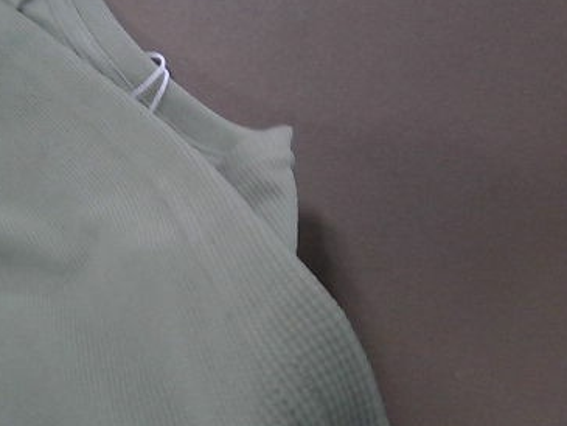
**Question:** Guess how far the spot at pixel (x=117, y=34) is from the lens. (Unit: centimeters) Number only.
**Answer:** 34.9

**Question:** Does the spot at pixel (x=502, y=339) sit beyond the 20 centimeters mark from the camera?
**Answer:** yes

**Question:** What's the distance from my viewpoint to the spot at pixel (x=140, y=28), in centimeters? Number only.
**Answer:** 34.9

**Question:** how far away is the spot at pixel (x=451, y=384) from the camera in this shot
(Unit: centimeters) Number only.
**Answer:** 30.0

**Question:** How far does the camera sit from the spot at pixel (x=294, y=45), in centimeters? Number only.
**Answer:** 33.6

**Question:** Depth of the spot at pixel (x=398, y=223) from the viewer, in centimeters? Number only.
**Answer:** 31.5

